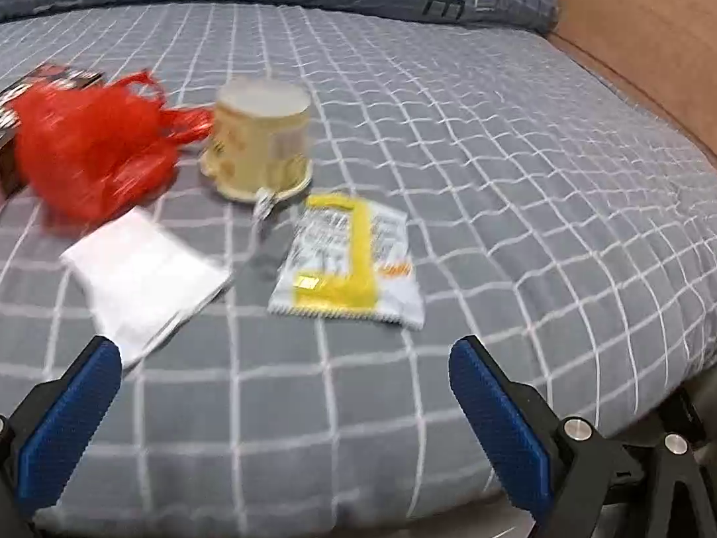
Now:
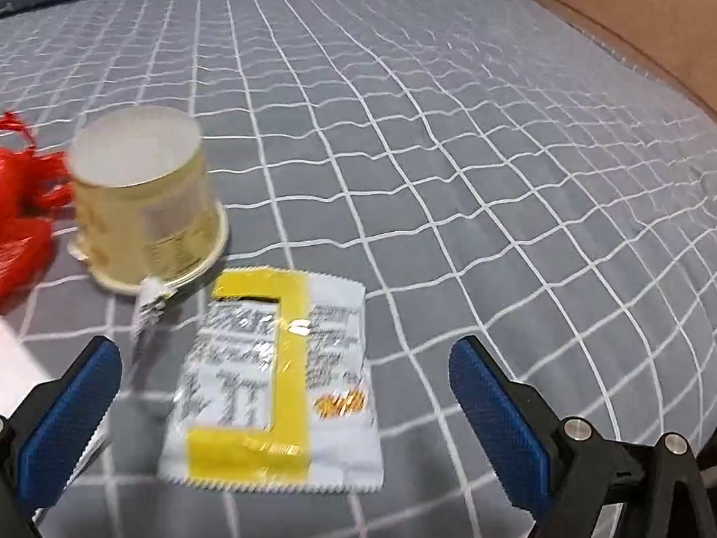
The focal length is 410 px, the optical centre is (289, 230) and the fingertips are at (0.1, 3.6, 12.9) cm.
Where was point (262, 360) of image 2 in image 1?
[342, 241]
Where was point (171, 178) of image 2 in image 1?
[294, 118]
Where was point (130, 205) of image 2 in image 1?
[264, 131]
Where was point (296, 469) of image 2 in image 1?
[368, 303]
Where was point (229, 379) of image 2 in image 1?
[321, 249]
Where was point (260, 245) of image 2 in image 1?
[333, 184]
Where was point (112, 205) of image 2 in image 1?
[252, 129]
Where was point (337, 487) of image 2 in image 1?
[395, 318]
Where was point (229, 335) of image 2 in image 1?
[319, 226]
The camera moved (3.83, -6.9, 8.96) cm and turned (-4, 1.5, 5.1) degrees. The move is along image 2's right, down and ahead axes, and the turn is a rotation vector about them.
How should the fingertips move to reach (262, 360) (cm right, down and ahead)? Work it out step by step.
Same point in image 1: (342, 241)
Lens distortion: small
Without the rotation = (342, 241) rotated by (4, -1.5, -5.1) degrees = (331, 208)
Disparity in y = 208 - 360 = -152 px
Pixels from centre = 208 - 230 = -22 px
Depth = (focal length * move down - pixels from centre * move ahead) / disparity = (410 * (-6.9) - (-22) * 8.96) / (-152) = (-2829 - (-197.12)) / (-152) = -2631.88 / (-152) = 17.3 cm
Right of the camera ~ -1.2 cm
Down from the camera ~ 5.7 cm
From the fingertips = (right, down, depth) - fingertips = (-1.2, 5.7, 17.3) - (0.1, 3.6, 12.9) = (-1.3, 2.1, 4.4) cm
Is that point where the fingertips would close? no
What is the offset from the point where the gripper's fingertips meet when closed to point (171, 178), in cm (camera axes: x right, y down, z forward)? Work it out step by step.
Same point in image 1: (294, 118)
Lens distortion: small
Without the rotation = (294, 118) rotated by (4, -1.5, -5.1) degrees = (272, 87)
Disparity in x = 272 - 171 = 101 px
Pixels from centre = 272 - 289 = -17 px
Depth = (focal length * move right - pixels from centre * move ahead) / disparity = (410 * 3.83 - (-17) * 8.96) / 101 = (1570.3 - (-152.32)) / 101 = 1722.62 / 101 = 17.1 cm
Right of the camera ~ -5.1 cm
Down from the camera ~ -2.2 cm
From the fingertips = (right, down, depth) - fingertips = (-5.1, -2.2, 17.1) - (0.1, 3.6, 12.9) = (-5.2, -5.8, 4.2) cm
Is that point where the fingertips would close? no
